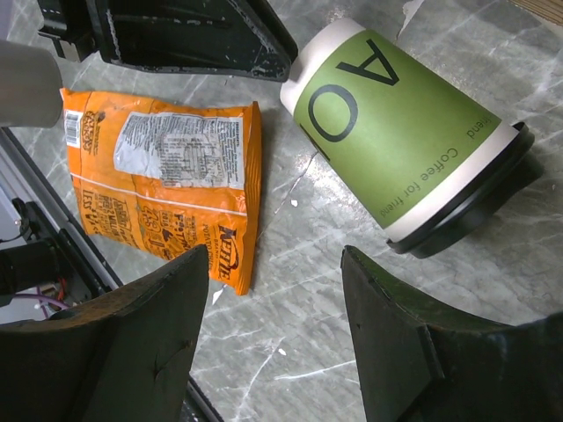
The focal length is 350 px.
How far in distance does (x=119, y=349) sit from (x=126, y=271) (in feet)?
1.34

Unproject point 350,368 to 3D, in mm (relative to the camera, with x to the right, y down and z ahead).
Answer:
(52, 133, 287)

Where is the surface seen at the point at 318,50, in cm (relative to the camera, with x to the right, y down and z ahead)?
(1.5, -7.9, 17.1)

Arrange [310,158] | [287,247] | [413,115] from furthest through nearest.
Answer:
[287,247]
[310,158]
[413,115]

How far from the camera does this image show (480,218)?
14.6 cm

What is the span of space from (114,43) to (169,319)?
0.13 meters

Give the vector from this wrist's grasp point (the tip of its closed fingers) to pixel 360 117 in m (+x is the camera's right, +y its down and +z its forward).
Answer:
(0.039, -0.062, 0.013)

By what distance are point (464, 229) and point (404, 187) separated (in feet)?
0.10

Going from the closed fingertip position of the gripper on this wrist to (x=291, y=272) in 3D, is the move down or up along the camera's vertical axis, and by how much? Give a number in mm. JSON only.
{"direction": "down", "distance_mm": 38}

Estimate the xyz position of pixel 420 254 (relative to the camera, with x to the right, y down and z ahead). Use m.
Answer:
(0.064, 0.022, 0.166)

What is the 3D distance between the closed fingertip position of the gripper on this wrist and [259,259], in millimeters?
174

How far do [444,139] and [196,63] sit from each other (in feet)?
0.40

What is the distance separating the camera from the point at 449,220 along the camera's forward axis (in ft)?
0.48

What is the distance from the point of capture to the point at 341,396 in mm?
296

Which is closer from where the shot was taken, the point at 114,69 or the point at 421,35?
the point at 421,35

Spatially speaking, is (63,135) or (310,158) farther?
(63,135)

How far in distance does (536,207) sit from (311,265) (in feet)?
0.53

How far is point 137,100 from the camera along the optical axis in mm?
347

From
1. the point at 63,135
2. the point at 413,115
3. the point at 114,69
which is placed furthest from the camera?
the point at 63,135

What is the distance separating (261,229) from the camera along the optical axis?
31.3 centimetres

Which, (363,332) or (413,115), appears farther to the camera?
(413,115)

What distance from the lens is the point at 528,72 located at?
197 mm

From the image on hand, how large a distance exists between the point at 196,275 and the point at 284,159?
17.8 cm

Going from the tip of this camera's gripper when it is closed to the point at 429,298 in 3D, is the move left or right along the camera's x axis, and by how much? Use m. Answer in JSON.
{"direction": "right", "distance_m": 0.042}

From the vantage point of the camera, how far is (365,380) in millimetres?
105

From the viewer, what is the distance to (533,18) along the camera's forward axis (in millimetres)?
192

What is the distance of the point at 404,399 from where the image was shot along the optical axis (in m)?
0.07
